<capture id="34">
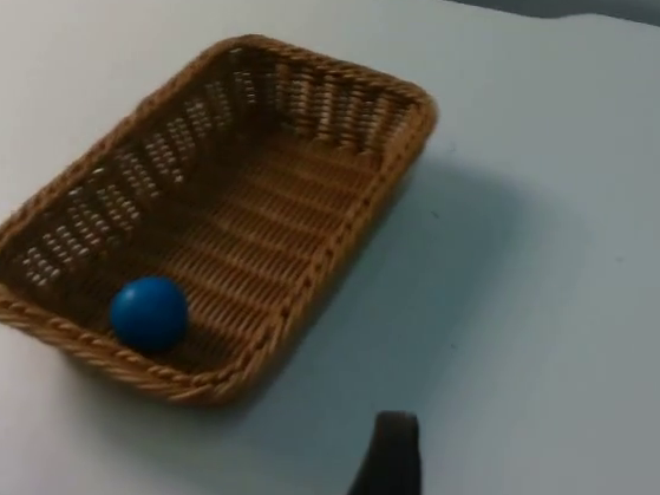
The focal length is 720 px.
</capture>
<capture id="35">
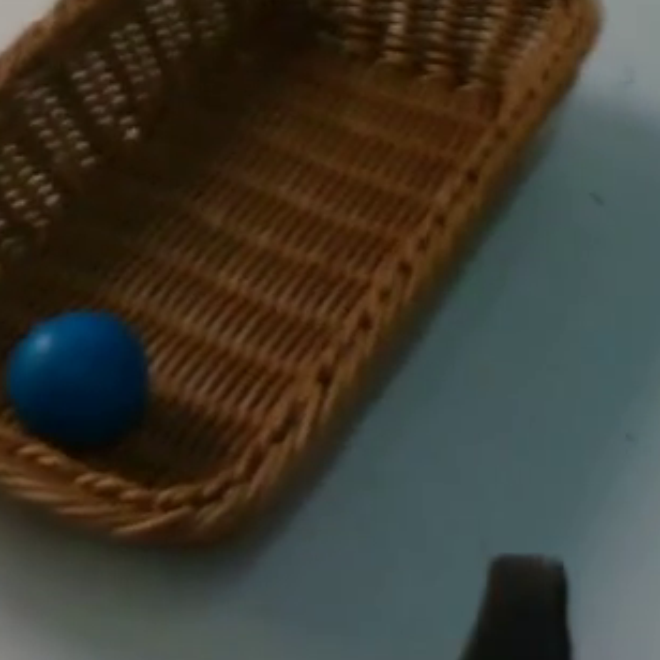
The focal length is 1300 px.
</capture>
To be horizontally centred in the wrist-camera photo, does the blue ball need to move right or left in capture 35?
Right.
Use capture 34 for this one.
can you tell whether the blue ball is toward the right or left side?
Left.
